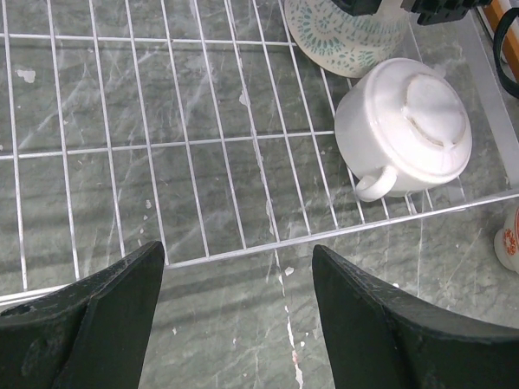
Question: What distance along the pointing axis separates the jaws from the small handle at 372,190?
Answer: 0.089 m

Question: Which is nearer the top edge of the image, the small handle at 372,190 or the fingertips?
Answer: the small handle at 372,190

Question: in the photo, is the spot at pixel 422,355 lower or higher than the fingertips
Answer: lower

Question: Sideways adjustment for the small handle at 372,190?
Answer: 0.093 m to the right

